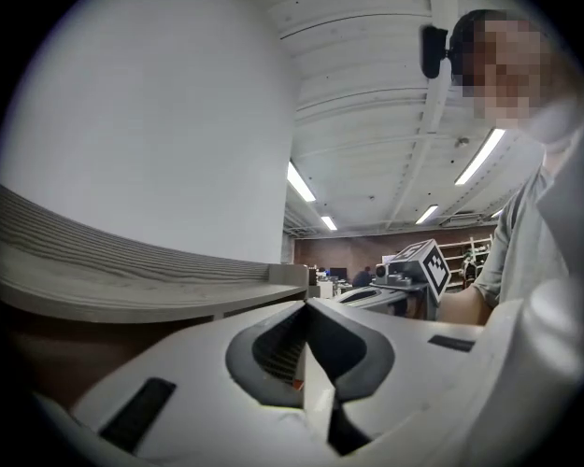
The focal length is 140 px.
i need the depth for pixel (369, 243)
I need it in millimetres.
4360 mm

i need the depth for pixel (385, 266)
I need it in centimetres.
18.6 cm

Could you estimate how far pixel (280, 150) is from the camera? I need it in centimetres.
52.4 cm

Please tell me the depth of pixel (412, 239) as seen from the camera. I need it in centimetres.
381.6 cm

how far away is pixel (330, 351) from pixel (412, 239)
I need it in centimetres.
548.6 cm

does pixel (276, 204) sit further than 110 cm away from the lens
no

